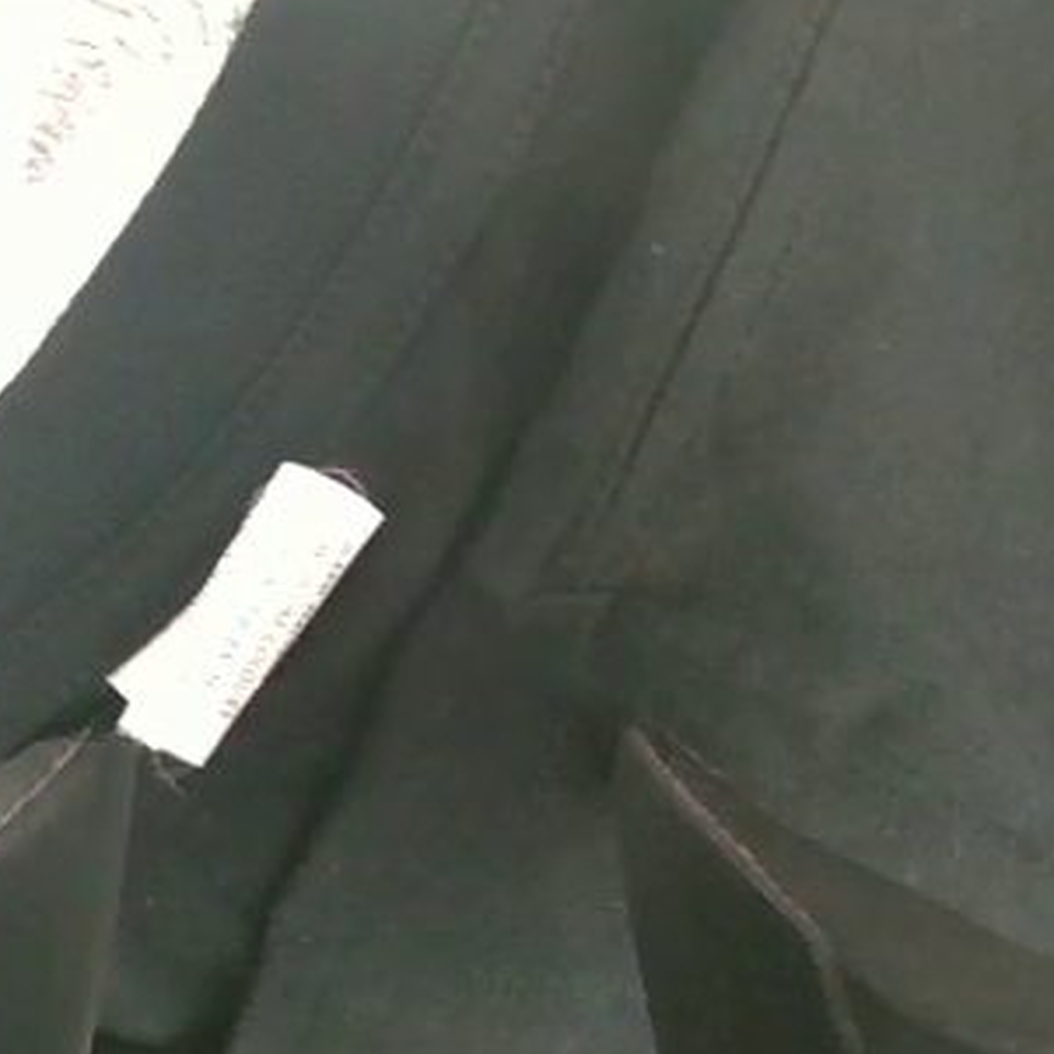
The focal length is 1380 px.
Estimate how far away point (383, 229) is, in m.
0.127
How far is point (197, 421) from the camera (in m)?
0.132
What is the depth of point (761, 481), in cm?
13.8
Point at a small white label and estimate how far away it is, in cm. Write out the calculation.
Pixel: (257, 618)
Edges: (141, 742), (341, 472)
Apparent span = sqrt((341 - 141)^2 + (742 - 472)^2) = 336 px
Physical span: about 3.5 cm
Depth = focal length * physical span / apparent span = 1380 * 3.5 / 336 = 14.4 cm
